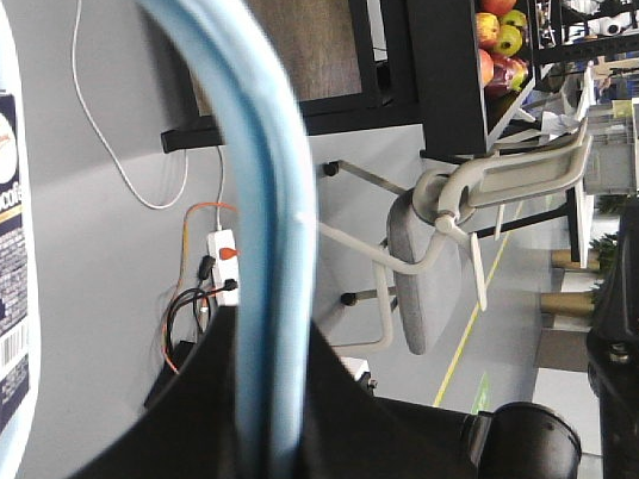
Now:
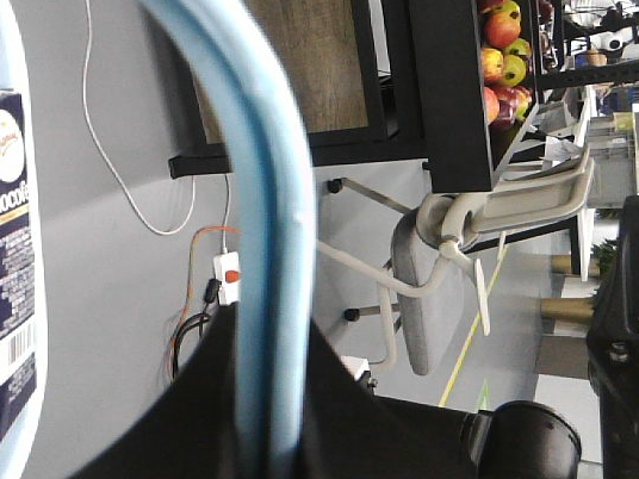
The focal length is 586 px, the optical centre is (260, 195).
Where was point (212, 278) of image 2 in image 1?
[206, 255]
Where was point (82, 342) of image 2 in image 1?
[72, 313]
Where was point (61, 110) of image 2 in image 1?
[49, 77]
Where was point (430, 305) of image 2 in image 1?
[427, 283]
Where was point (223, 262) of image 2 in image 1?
[217, 239]
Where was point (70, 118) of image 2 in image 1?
[59, 85]
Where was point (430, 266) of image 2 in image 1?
[427, 242]
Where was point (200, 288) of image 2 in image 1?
[194, 264]
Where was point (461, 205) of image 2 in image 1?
[458, 180]
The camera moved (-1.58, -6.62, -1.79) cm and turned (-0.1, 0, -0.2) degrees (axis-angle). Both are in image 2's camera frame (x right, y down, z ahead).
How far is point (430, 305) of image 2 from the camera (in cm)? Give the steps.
In image 1: (427, 283)
Lens distortion: small
With the camera's turn undone = (427, 283) rotated by (0.1, 0, 0.2) degrees = (427, 283)
Disparity in y = 283 − 305 = -22 px
Pixels from centre = 283 − 195 = 88 px
Depth = (focal length × move down − pixels from centre × move ahead) / disparity = (586 × (-6.62) − 88 × (-1.79)) / (-22) = (-3879.32 − (-157.52)) / (-22) = -3721.8 / (-22) = 169.2 cm
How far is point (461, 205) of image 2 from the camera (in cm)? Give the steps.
In image 1: (458, 180)
Lens distortion: small
With the camera's turn undone = (458, 180) rotated by (0.1, 0, 0.2) degrees = (458, 180)
Disparity in y = 180 − 205 = -25 px
Pixels from centre = 180 − 195 = -15 px
Depth = (focal length × move down − pixels from centre × move ahead) / disparity = (586 × (-6.62) − (-15) × (-1.79)) / (-25) = (-3879.32 − 26.85) / (-25) = -3906.17 / (-25) = 156.2 cm
